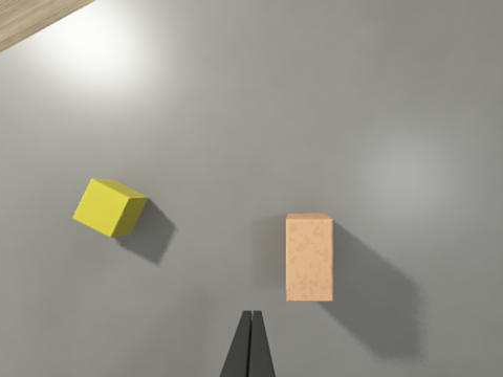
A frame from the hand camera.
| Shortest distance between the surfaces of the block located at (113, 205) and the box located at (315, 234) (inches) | 3.6 |
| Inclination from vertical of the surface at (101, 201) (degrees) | 90 |
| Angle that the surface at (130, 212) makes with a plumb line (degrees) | 0 |
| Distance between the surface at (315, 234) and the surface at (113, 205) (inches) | 4.7 |
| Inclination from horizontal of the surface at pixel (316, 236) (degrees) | 0 |
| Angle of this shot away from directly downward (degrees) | 7 |
